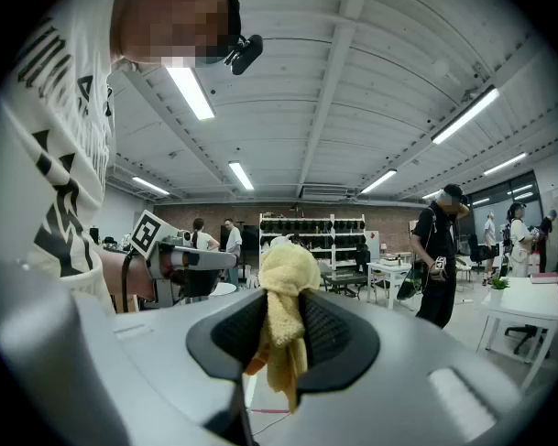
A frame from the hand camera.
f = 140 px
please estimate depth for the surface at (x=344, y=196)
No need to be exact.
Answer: 4.0 m
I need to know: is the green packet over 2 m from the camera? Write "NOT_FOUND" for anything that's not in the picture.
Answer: NOT_FOUND
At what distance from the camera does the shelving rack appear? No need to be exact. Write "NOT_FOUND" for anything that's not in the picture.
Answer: 3.9 m
